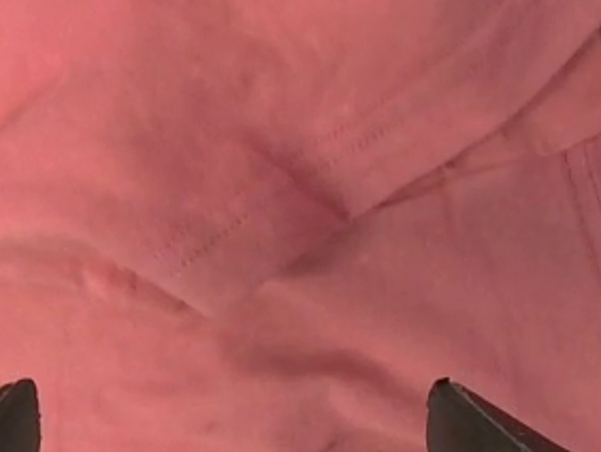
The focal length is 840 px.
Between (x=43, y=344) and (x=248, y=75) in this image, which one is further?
(x=43, y=344)

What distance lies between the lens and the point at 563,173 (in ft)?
0.69

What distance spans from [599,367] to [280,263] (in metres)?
0.09

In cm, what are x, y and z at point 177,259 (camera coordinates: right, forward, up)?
(-3.6, 24.5, -1.0)

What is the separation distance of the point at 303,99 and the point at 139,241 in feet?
0.21

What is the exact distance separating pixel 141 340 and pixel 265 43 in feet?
0.33

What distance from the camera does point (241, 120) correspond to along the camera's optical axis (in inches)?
9.12

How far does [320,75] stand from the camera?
22.3 centimetres

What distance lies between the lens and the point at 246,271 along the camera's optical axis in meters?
0.24

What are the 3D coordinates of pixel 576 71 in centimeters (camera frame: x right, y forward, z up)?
(6.4, 20.5, 3.6)

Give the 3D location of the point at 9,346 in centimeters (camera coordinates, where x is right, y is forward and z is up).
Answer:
(-9.9, 27.5, -4.1)

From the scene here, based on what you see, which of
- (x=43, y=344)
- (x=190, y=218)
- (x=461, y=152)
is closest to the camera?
(x=461, y=152)

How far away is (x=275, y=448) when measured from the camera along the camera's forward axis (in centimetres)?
25.7

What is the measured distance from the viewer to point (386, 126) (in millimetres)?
221

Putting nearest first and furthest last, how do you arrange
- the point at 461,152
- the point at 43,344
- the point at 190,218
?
the point at 461,152 → the point at 190,218 → the point at 43,344

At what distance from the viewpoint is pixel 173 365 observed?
10.19 inches

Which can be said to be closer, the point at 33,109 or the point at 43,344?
the point at 33,109

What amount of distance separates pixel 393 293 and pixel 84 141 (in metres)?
0.10

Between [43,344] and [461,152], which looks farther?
[43,344]

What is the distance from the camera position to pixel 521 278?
22.2 centimetres

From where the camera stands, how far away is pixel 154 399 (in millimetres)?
265

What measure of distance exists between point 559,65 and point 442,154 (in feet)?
0.11

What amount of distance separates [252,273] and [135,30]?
7.5 cm
